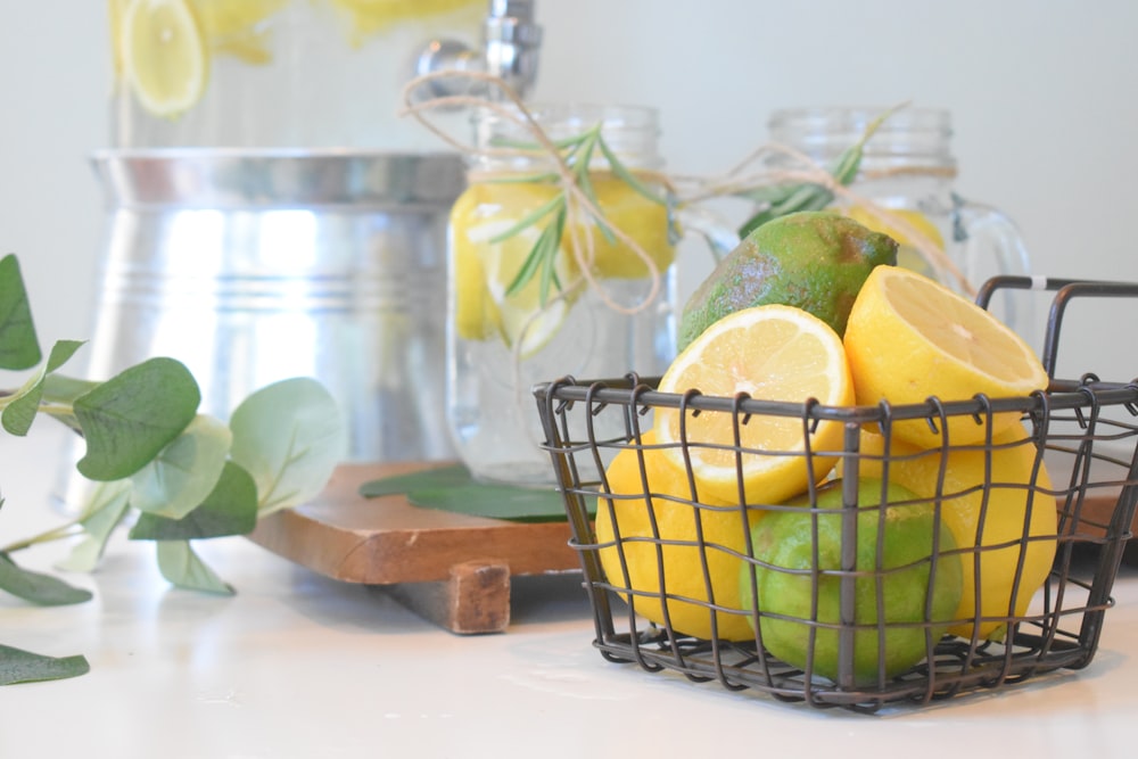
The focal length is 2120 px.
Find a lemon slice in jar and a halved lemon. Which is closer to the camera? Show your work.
Lemon slice in jar: at (525, 299), depth ≈ 74.8 cm
Halved lemon: at (763, 376), depth ≈ 56.0 cm
Comparison: 56.0 < 74.8
Closer to the camera: halved lemon
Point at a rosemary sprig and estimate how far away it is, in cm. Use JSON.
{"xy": [559, 207], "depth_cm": 71.9}
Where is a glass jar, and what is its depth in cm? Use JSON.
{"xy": [562, 299], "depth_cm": 73.8}
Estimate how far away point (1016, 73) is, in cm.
102.5
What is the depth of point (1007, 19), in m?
1.027
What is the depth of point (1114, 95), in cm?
99.6
